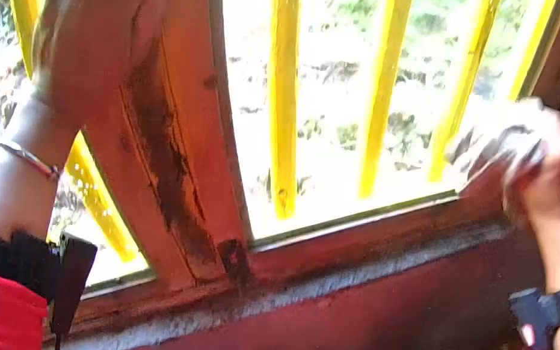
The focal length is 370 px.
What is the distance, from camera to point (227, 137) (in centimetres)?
31.4

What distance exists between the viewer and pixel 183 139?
0.30 meters

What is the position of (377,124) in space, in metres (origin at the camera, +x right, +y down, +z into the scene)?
(0.107, -0.058, 0.406)

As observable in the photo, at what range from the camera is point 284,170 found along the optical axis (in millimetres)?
417

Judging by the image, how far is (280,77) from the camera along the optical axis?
34.0 centimetres

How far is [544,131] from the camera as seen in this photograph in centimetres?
29.0

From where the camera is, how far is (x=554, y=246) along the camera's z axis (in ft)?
0.93

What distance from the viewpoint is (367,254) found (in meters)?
0.47

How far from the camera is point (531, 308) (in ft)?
0.94

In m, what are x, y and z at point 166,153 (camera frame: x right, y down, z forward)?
(-0.098, -0.020, 0.305)

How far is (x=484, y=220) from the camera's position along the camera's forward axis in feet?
1.61
